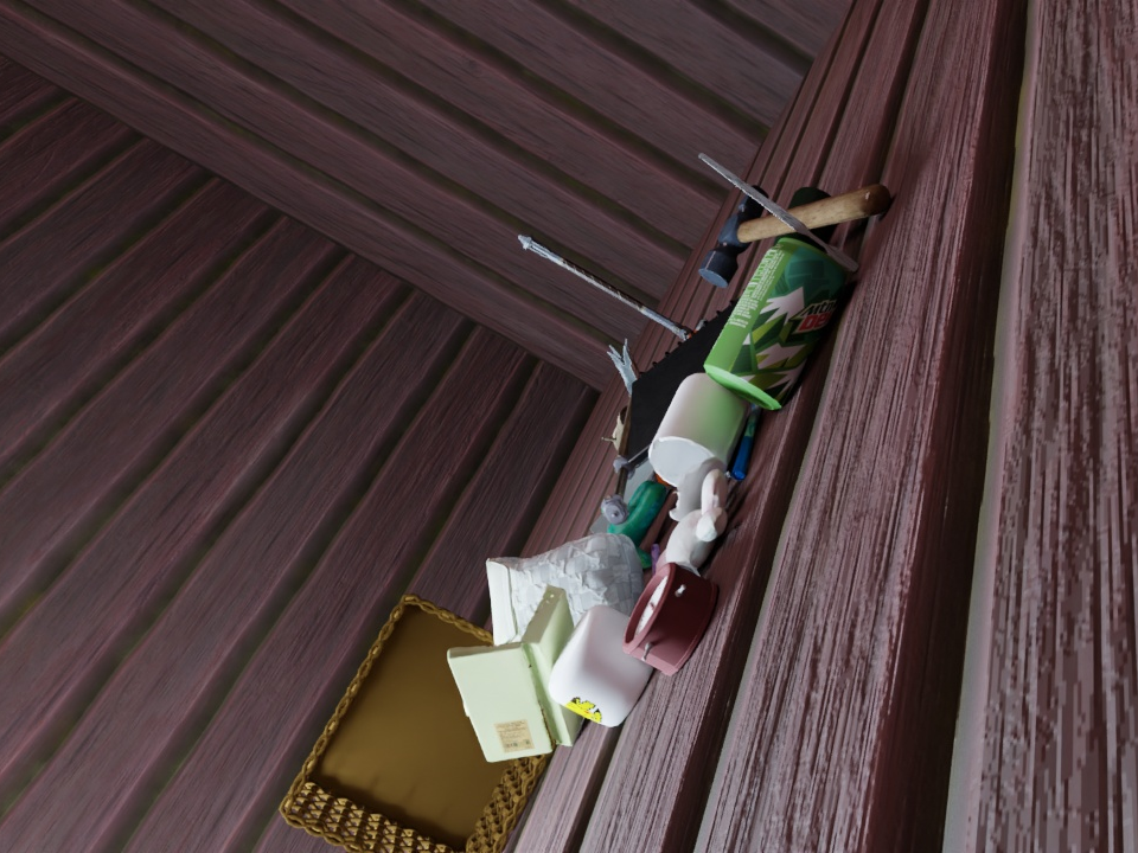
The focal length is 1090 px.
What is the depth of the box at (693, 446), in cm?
103.7
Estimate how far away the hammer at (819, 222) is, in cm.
118.0
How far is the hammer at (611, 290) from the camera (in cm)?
146.8
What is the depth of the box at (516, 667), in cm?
102.6
